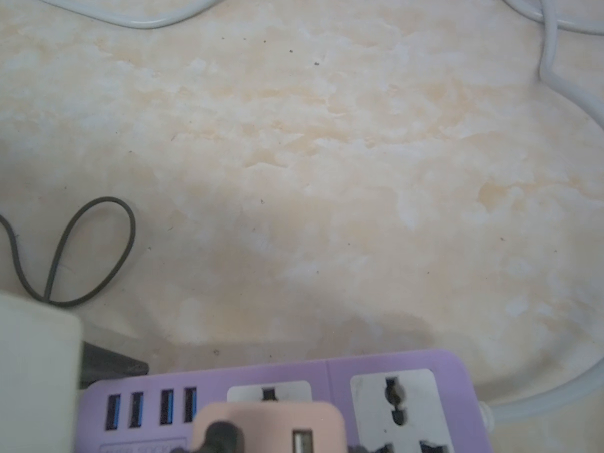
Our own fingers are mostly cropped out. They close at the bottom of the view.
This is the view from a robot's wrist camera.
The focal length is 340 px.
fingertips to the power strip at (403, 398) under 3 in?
yes
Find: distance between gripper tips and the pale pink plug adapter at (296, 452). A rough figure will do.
2 cm
